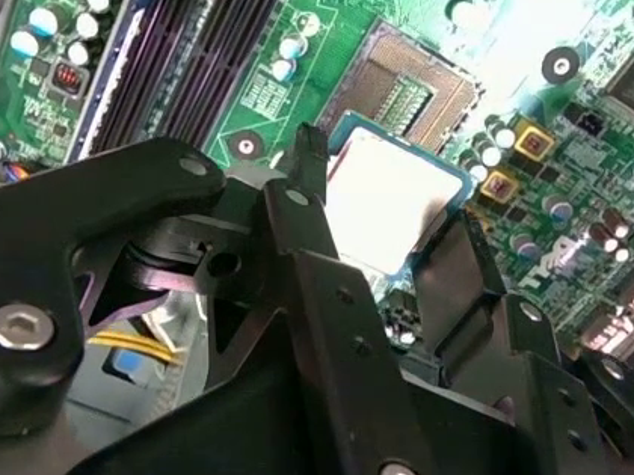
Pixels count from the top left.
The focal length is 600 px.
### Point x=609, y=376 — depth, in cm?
It's about 11.3 cm away.

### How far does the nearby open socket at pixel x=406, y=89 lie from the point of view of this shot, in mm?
Roughly 191 mm.

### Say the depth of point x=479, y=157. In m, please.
0.200 m from the camera.

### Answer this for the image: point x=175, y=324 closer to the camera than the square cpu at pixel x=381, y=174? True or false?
false

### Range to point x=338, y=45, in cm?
Around 18.6 cm.

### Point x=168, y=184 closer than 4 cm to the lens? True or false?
false

